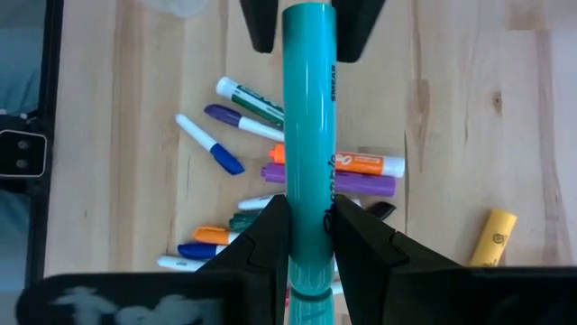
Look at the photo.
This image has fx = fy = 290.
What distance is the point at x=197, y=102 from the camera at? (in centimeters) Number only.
29.7
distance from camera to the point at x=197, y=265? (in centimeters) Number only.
27.5
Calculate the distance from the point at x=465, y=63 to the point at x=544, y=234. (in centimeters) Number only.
16.8
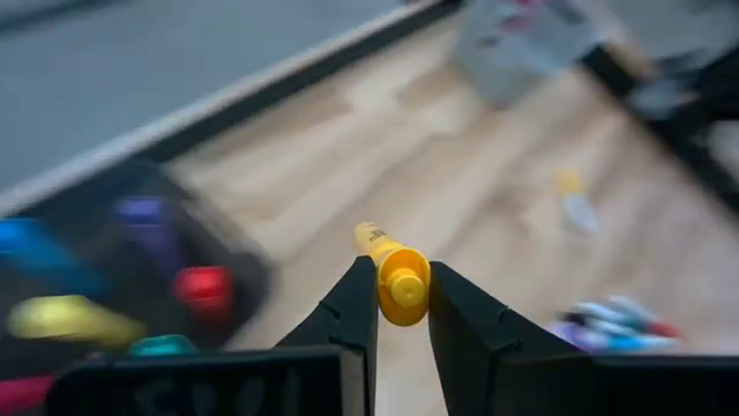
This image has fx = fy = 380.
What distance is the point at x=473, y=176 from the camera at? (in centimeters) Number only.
44.7
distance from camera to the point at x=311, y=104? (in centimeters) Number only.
41.2
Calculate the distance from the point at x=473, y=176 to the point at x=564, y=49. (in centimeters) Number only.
28.6
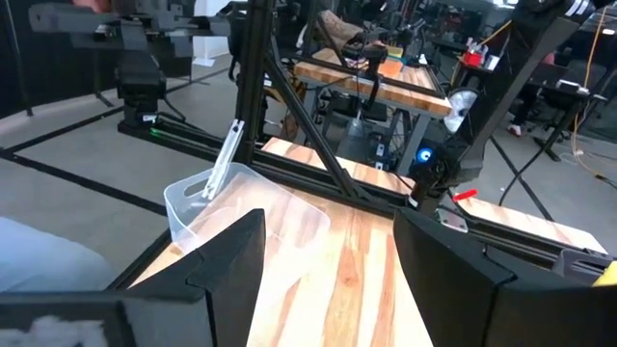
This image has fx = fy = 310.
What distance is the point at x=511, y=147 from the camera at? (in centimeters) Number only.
379.2
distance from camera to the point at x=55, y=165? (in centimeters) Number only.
183.3
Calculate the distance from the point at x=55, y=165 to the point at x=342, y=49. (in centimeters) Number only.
177.7
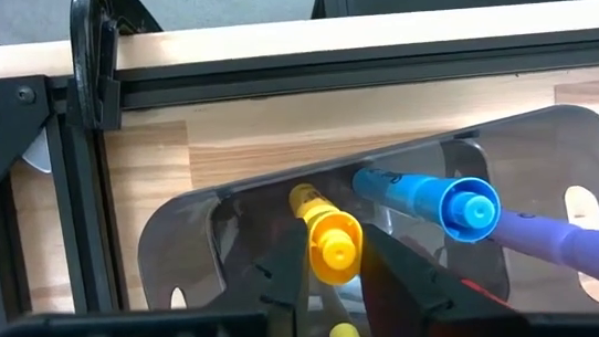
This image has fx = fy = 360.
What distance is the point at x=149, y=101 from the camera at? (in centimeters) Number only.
19.1
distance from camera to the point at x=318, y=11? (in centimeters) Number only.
59.3
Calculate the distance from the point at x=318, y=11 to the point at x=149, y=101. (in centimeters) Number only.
47.3
